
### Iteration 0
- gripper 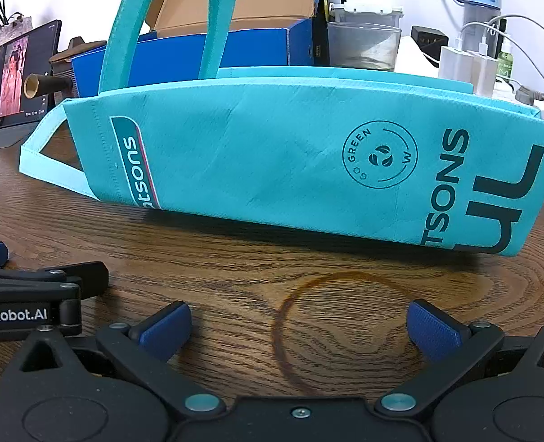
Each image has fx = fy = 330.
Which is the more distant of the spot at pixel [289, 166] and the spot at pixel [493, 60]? It's the spot at pixel [493, 60].
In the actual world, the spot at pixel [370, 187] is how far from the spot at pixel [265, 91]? It comes to 5.4 cm.
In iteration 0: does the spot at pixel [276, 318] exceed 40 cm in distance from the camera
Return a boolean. false

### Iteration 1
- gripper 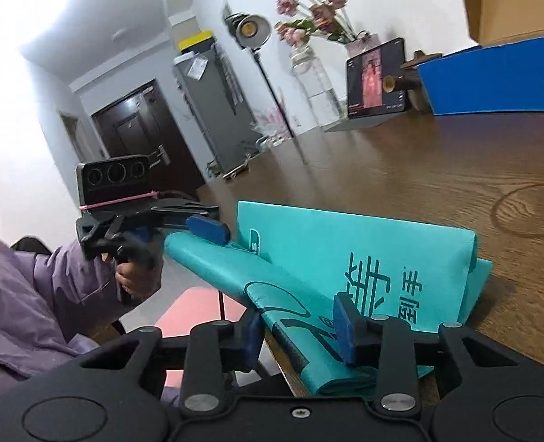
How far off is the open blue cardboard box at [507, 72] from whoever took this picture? About 34.9 cm.
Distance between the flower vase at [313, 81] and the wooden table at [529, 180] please ~94.8 cm
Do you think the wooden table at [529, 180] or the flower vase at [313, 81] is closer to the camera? The nearer one is the wooden table.
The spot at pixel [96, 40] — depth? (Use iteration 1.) 336.5 cm, roughly.

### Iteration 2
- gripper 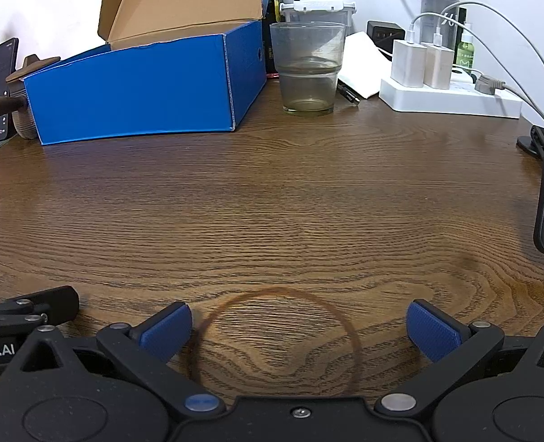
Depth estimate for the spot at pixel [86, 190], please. 26.9 cm, roughly.
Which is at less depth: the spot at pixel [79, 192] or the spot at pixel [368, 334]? That's the spot at pixel [368, 334].
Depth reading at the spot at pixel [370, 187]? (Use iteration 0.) It's roughly 12.7 cm from the lens.
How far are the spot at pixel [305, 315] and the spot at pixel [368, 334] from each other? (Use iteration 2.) About 3.1 cm, straight-line.
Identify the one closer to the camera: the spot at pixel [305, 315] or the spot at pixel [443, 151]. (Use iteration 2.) Closer: the spot at pixel [305, 315]
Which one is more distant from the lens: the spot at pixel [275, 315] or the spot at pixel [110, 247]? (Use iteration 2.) The spot at pixel [110, 247] is farther.
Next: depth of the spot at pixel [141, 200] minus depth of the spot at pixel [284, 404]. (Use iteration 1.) It's 30.6 cm farther away.
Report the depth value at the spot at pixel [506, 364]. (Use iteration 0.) The depth is 6.9 cm.
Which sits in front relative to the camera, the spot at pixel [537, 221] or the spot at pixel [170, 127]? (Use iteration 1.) The spot at pixel [537, 221], I think.
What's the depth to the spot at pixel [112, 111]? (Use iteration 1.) Looks like 430.9 cm.
